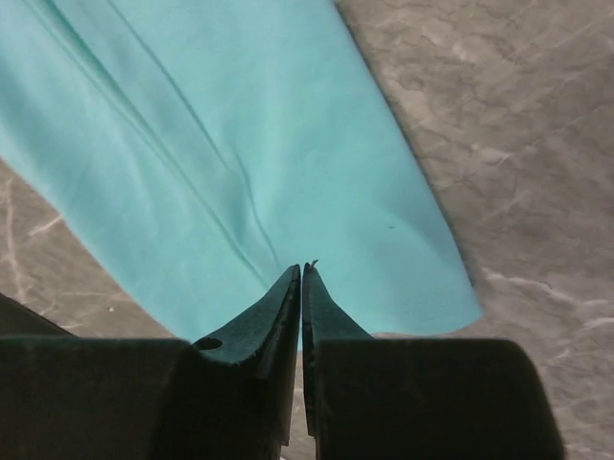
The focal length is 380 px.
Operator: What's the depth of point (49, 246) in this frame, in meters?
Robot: Maybe 0.289 m.
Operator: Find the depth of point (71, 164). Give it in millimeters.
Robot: It's about 236 mm away.
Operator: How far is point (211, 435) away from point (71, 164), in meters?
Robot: approx 0.251 m
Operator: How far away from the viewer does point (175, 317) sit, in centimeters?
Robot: Point (175, 317) sits about 30.1 cm away.
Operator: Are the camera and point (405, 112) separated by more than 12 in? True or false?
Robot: false
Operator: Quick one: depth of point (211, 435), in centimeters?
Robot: That's 4.0 cm.
